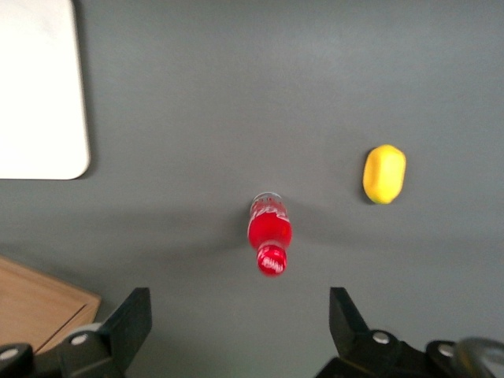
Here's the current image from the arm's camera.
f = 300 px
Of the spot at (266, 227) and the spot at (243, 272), the spot at (266, 227) is higher.
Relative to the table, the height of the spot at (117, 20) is 0.0 centimeters.
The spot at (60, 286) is 1.6 centimeters above the table.
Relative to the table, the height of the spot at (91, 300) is 1.6 centimeters.
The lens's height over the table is 44.3 centimeters.
